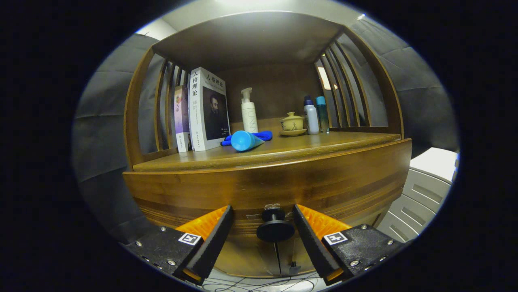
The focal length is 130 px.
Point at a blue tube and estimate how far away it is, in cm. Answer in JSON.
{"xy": [245, 141], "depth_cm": 19.4}
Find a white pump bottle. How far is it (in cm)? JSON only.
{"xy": [247, 106], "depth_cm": 38.9}
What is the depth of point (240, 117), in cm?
50.0
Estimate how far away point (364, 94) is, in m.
0.227
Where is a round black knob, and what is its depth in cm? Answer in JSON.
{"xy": [276, 230], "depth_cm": 11.1}
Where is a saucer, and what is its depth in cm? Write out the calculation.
Pixel: (296, 132)
Edges: (280, 134), (305, 131)
Apparent span = √((305 - 280)² + (134 - 131)²) = 25 px
Physical span ≈ 7.8 cm
Depth = focal length × physical span / apparent span = 130 × 7.8 / 25 = 40.6 cm
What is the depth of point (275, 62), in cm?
44.7
